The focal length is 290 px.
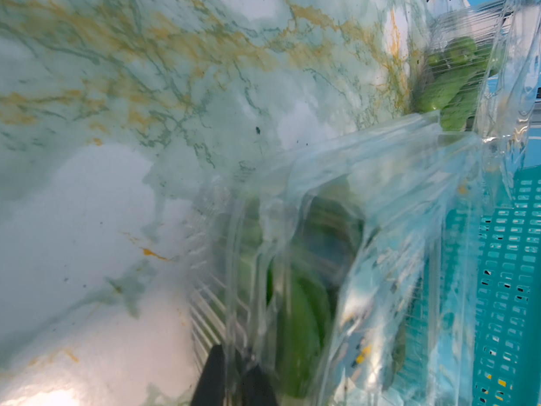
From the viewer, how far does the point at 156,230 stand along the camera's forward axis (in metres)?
0.11

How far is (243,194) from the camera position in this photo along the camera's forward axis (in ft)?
0.47

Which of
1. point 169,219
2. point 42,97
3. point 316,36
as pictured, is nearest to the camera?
point 42,97

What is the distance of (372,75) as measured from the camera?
228 mm

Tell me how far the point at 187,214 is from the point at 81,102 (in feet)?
0.18

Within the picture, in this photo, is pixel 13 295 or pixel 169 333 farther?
pixel 169 333

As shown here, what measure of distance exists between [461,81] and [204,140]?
26.8 centimetres

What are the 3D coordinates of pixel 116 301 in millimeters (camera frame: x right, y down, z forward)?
(-57, 34, 100)

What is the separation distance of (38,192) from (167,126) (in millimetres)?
49

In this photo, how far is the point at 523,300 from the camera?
1.010 feet

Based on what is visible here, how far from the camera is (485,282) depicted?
13.36 inches

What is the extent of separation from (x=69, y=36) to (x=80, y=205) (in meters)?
0.05

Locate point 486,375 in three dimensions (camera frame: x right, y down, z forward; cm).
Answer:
(18.2, 14.0, 28.8)

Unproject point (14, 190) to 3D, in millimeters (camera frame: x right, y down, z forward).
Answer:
(-73, -3, 73)

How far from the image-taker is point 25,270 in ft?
0.26

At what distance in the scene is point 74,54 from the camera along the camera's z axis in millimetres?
80

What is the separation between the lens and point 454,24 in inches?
12.32

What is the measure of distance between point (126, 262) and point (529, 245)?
385 mm

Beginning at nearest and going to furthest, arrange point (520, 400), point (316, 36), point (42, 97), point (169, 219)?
point (42, 97), point (169, 219), point (316, 36), point (520, 400)

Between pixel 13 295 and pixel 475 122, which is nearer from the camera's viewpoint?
pixel 13 295

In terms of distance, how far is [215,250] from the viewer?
0.434 ft

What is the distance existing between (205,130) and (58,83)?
0.06m

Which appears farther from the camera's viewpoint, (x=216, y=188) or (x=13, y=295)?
(x=216, y=188)
